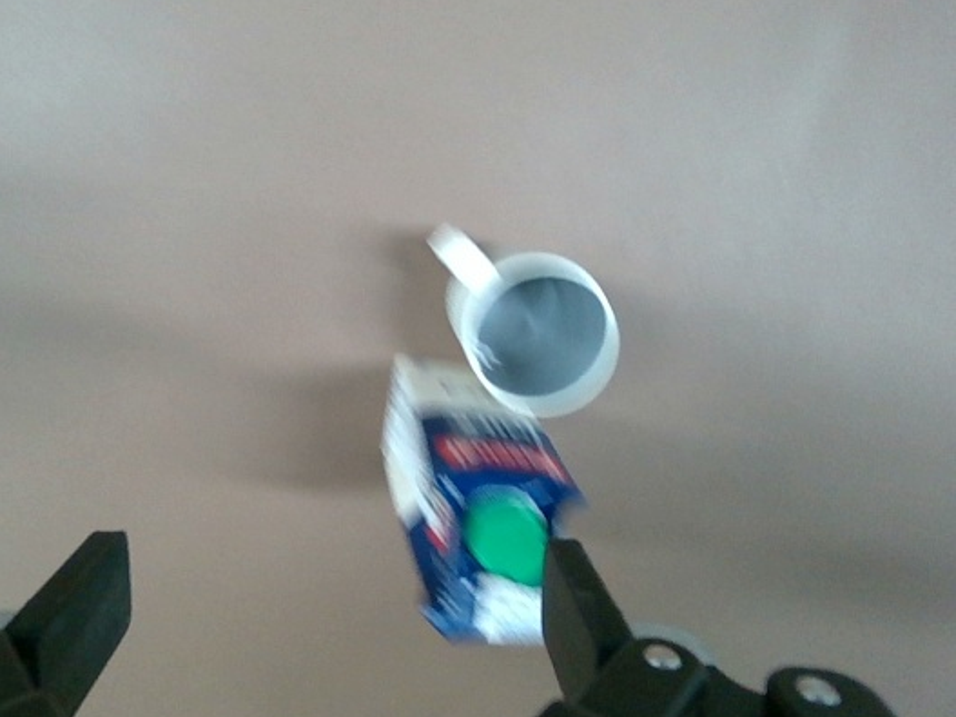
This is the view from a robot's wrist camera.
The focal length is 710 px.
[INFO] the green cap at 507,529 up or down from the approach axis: Down.
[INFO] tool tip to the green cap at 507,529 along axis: 12.1 centimeters.
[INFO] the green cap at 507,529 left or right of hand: Right.
